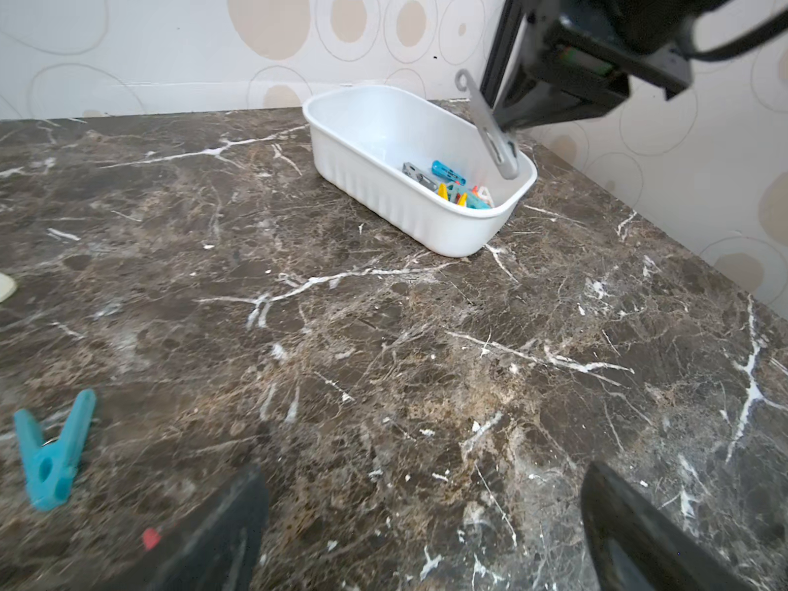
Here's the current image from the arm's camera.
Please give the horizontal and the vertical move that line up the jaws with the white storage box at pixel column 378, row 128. 5.9 cm to the left, 7.2 cm up
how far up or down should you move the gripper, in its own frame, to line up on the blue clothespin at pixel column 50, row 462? 5.9 cm down
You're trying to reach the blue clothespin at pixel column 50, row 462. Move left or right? left
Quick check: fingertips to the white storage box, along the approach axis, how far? 43.5 cm
